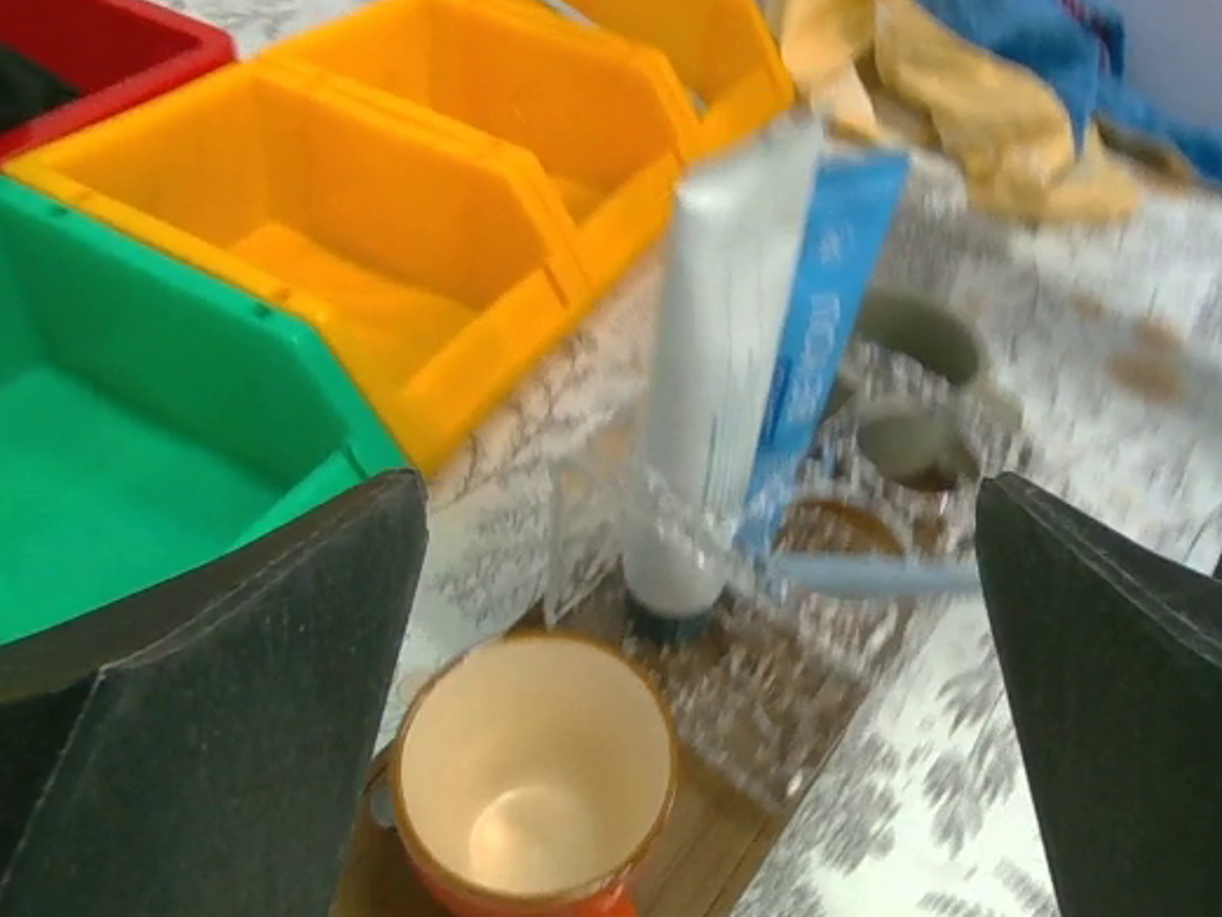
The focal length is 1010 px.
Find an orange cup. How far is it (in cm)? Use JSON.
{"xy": [535, 742], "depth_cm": 23.7}
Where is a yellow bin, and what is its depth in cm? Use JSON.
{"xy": [385, 223], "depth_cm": 44.5}
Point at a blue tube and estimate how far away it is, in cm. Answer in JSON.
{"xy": [861, 179], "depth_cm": 25.5}
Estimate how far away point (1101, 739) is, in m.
0.103
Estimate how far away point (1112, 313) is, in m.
0.540
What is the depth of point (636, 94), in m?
0.497
